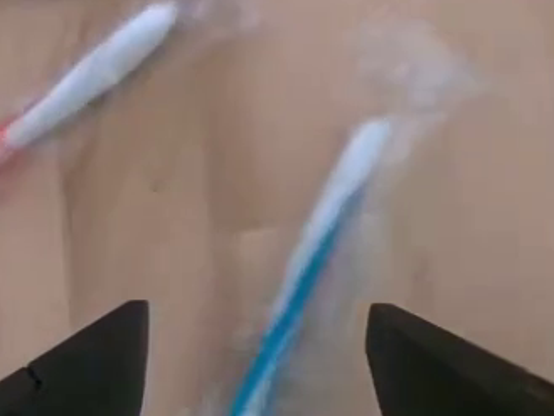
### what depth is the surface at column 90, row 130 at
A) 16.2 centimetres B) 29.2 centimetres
A

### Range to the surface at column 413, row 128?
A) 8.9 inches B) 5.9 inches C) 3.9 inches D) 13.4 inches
B

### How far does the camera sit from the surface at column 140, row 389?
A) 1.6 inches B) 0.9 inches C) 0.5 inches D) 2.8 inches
D

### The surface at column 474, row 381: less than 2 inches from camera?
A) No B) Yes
A

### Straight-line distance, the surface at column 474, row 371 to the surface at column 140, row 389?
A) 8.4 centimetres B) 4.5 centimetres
B

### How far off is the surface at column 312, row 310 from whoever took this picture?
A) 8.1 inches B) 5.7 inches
B

